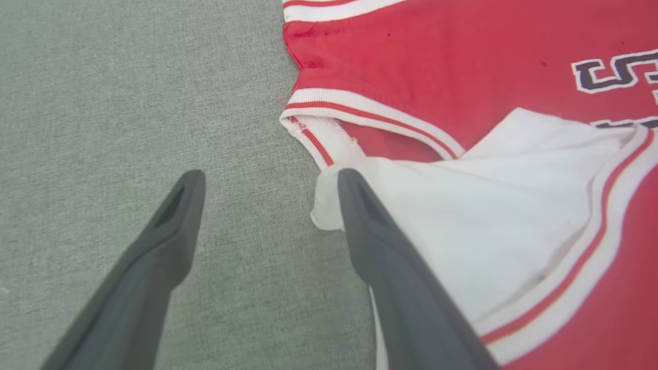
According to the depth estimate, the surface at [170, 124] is 18.1 cm from the camera.
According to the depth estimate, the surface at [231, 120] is 18.3 cm from the camera.
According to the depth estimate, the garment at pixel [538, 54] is 21.2 cm from the camera.
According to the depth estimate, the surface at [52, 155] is 17.1 cm from the camera.
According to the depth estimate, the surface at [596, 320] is 15.0 cm from the camera.
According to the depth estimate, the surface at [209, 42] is 20.7 cm from the camera.
